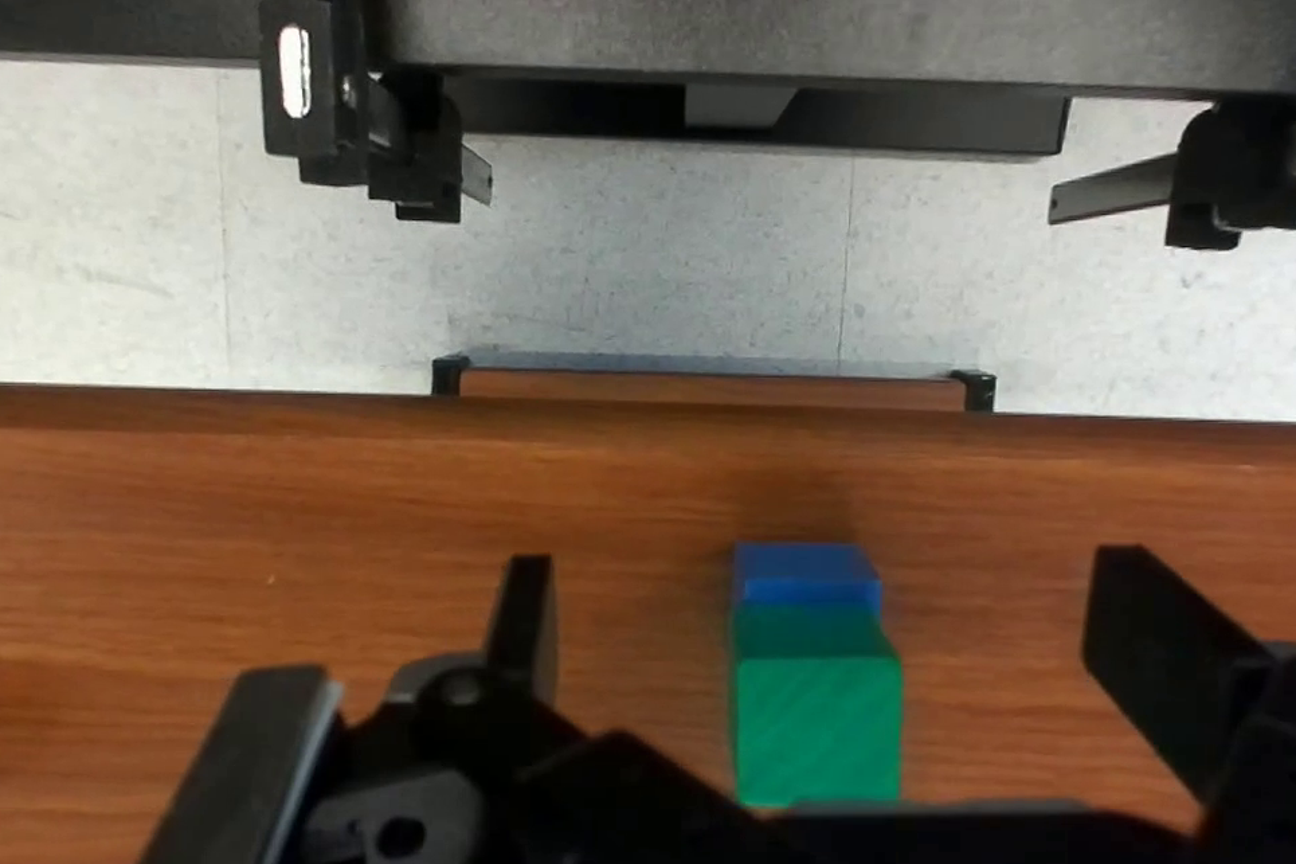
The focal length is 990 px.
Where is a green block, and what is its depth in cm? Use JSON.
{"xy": [817, 675], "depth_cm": 17.3}
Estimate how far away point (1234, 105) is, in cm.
29.1
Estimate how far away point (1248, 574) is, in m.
0.234
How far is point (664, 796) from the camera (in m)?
0.088
